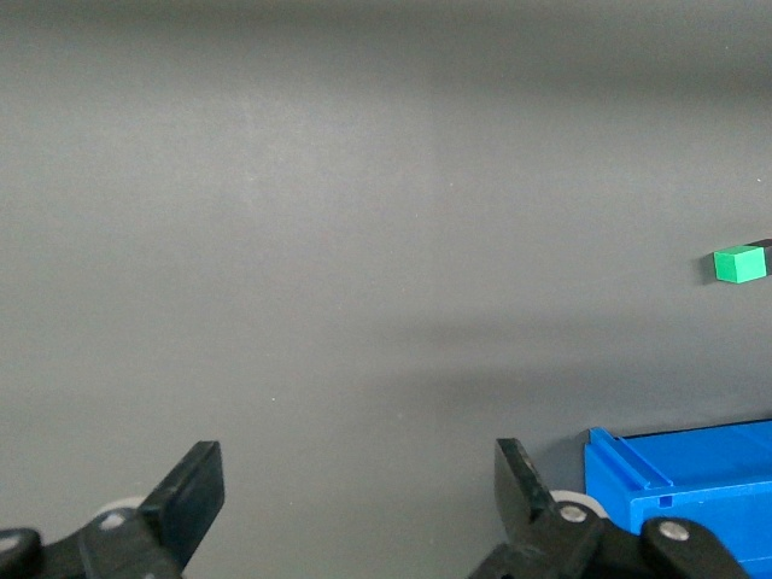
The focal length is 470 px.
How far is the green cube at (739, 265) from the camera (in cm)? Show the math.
Physical span ≈ 4.3 cm
Edge pixels: (738, 246), (741, 282)
Span in pixels = √((741 - 738)² + (282 - 246)²) = 36 px
Distance = focal length × physical span / span in pixels = 470 × 4.3 / 36 = 56.1 cm
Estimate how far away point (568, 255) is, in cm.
56.4
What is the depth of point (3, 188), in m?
0.53
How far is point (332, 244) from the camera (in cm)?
55.2
